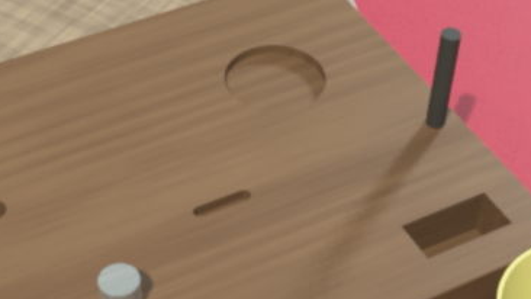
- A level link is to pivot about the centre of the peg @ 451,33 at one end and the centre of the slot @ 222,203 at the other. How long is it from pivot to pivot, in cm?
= 9.6
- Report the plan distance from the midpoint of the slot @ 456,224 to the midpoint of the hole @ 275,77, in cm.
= 10.4
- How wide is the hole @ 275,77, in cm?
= 4.2
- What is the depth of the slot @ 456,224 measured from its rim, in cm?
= 2.0
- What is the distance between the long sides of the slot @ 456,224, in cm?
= 1.7
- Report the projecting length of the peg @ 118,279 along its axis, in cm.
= 1.4
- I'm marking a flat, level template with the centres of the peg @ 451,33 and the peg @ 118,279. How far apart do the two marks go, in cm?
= 15.1
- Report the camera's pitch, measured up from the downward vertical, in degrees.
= 45
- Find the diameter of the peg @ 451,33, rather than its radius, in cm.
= 0.8
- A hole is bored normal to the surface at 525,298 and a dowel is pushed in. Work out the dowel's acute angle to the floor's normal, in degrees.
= 86
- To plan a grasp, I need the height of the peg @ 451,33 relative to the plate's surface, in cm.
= 4.6
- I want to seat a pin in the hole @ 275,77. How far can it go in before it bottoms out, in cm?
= 0.4
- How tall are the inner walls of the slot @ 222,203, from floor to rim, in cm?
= 0.5
